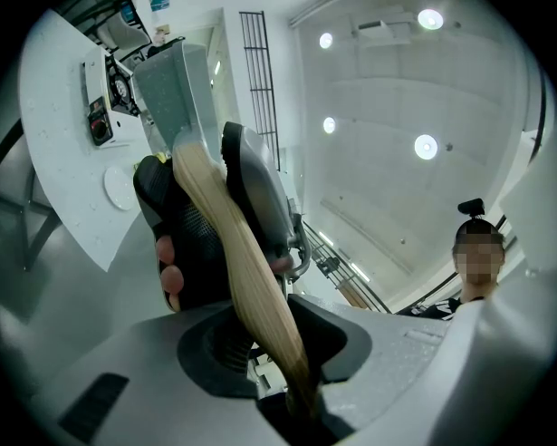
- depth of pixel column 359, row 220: 15.2 ft
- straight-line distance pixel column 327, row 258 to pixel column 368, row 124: 14.2 ft
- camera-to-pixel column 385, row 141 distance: 9.9 ft
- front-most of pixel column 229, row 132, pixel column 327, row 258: pixel column 229, row 132
